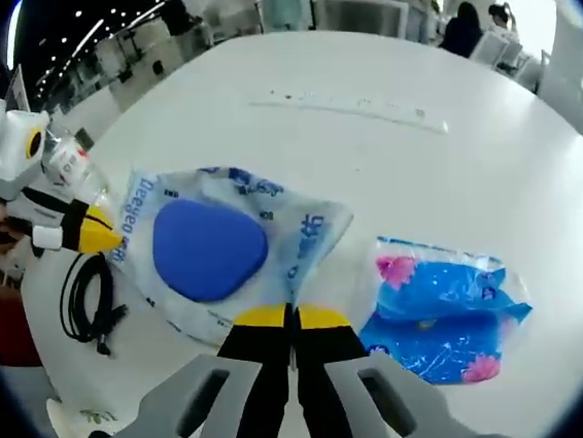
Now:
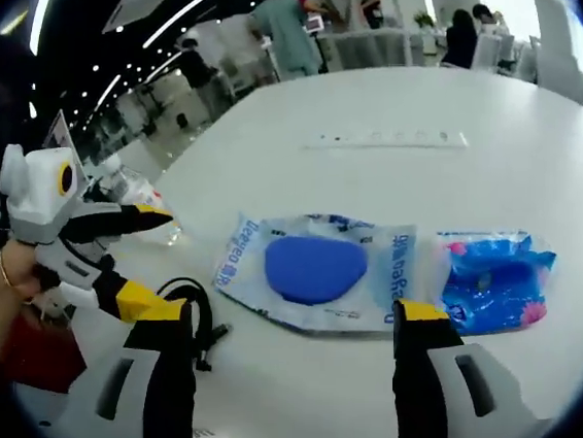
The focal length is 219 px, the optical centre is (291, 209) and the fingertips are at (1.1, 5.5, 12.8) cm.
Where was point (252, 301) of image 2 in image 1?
[142, 285]
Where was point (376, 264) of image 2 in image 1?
[276, 257]
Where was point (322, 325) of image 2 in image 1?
[202, 332]
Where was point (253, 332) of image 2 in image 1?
[144, 320]
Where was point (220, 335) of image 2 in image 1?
[119, 317]
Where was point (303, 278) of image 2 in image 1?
[189, 263]
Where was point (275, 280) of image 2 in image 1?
[160, 262]
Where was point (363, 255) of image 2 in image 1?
[260, 238]
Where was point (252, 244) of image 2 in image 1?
[147, 209]
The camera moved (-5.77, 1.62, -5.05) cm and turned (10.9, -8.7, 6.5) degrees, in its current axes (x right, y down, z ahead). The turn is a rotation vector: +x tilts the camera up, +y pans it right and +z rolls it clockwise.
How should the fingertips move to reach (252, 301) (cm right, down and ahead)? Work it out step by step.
In image 1: (142, 285)
Lens distortion: too large to triangulate
Estimated depth ≈ 20.0 cm
Right of the camera ≈ -3.8 cm
Down from the camera ≈ 9.0 cm
Offset = (right, down, depth) - fingertips = (-3.8, 9.0, 20.0) - (1.1, 5.5, 12.8) = (-4.9, 3.5, 7.2) cm
Between the fingers? no
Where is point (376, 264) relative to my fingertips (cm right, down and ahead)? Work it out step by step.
In image 1: (276, 257)
Lens distortion: too large to triangulate
Estimated depth ≈ 18.9 cm
Right of the camera ≈ 8.0 cm
Down from the camera ≈ 5.1 cm
Offset = (right, down, depth) - fingertips = (8.0, 5.1, 18.9) - (1.1, 5.5, 12.8) = (6.9, -0.4, 6.1) cm
Between the fingers? no
